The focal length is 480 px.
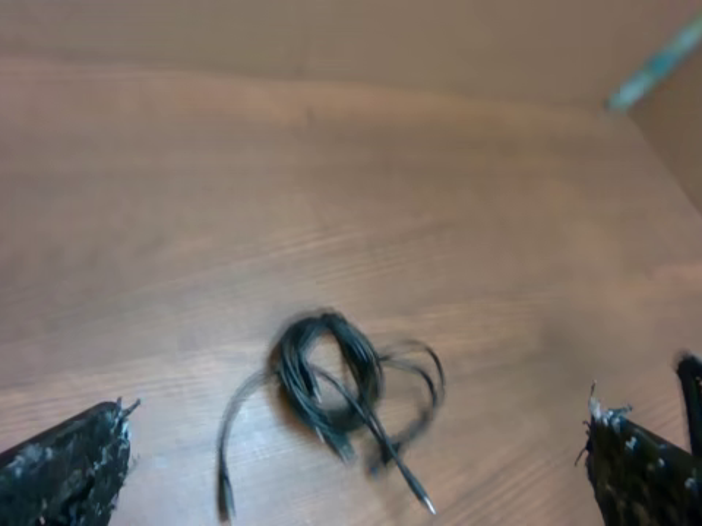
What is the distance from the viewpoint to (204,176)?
521mm

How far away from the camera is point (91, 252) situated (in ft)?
1.43

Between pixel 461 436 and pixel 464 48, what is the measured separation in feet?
1.85

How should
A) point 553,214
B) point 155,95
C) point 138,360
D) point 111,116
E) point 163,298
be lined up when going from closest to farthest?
1. point 138,360
2. point 163,298
3. point 111,116
4. point 155,95
5. point 553,214

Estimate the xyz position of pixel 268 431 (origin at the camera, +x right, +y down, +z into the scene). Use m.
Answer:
(-0.071, 0.145, 0.409)

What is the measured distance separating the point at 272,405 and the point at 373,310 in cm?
14.9

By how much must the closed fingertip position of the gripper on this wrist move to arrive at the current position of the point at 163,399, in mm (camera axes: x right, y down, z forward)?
(-156, 78, 297)

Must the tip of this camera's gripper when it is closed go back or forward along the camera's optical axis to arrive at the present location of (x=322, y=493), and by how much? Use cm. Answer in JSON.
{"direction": "forward", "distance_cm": 30.4}

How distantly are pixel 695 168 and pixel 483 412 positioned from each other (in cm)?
72.5

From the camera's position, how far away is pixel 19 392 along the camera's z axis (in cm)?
36.1

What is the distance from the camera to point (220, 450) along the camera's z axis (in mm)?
388

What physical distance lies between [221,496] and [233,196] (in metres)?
0.30

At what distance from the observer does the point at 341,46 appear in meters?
0.65

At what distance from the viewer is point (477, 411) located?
1.610 ft

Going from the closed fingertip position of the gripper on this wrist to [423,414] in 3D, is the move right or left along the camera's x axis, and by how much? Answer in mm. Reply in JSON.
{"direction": "right", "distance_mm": 70}

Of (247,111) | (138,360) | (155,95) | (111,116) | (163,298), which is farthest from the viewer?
(247,111)

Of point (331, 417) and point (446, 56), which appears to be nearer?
point (331, 417)

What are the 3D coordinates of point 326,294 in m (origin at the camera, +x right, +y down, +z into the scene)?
(-0.025, 0.033, 0.499)

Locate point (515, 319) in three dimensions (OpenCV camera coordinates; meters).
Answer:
(0.202, 0.069, 0.576)

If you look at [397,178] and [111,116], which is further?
[397,178]

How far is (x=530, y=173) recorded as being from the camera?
0.74 m

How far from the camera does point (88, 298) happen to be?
0.41 meters

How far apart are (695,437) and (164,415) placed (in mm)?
414

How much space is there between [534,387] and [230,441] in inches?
13.31

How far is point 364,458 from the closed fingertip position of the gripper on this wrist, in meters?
0.36

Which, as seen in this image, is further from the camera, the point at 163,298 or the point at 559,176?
the point at 559,176

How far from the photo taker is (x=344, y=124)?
0.65 m
